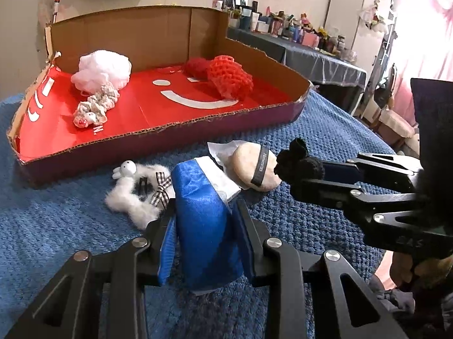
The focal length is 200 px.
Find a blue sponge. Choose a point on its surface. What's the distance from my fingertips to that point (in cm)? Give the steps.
Where the fingertips would meet: pixel (204, 206), depth ~ 13.1 cm
Blue sponge: pixel (204, 216), depth ~ 10.0 cm
Ahead = object depth - fingertip depth = 10.0 - 13.1 = -3.1 cm
Right of the fingertips ~ 0.0 cm
Down from the fingertips ~ -0.2 cm
Total distance = sqrt(ahead**2 + right**2 + down**2) = sqrt((-3.1)**2 + 0.0**2 + (-0.2)**2) = 3.1 cm
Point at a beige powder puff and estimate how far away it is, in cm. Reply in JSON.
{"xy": [252, 166], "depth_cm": 17.7}
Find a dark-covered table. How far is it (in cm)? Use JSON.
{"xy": [303, 49], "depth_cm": 93.2}
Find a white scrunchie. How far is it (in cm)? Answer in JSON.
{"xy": [95, 107], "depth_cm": 21.3}
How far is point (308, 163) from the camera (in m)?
0.128
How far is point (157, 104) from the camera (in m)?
0.265
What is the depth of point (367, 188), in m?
0.185
